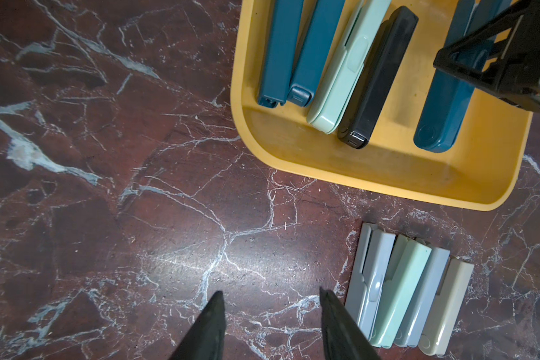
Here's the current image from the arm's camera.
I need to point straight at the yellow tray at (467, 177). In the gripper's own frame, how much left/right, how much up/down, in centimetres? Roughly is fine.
It's 27 centimetres to the right and 5 centimetres down.
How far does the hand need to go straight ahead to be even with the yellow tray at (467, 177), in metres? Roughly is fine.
Something like 0.21 metres.
